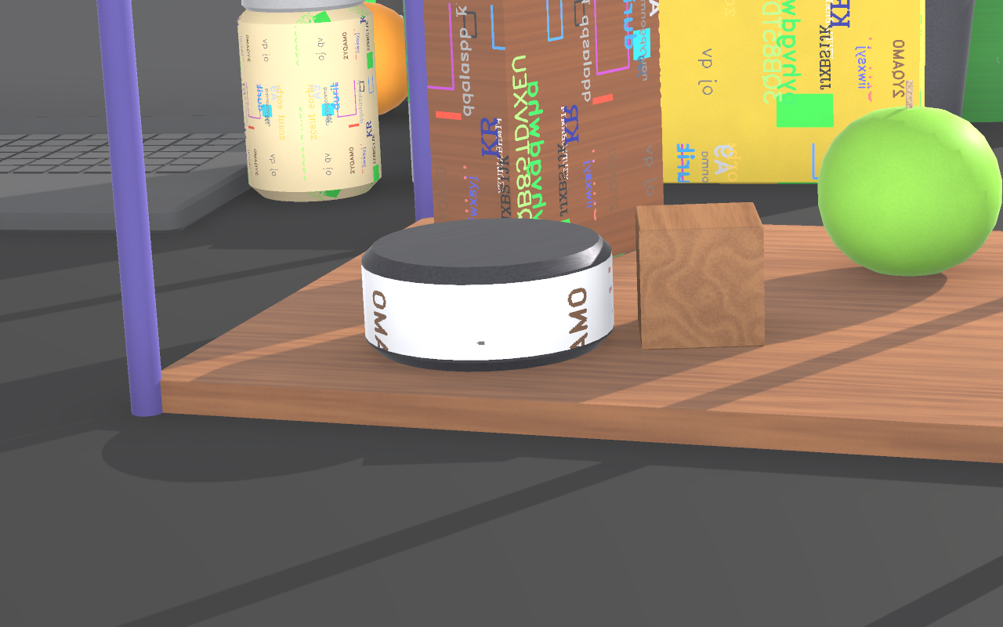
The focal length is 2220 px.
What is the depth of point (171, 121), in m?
1.22
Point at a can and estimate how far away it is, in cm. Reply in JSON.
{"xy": [487, 294], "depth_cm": 71.1}
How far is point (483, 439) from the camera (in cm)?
68.7
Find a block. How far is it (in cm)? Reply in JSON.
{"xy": [700, 276], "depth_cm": 73.2}
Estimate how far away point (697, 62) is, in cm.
106.2
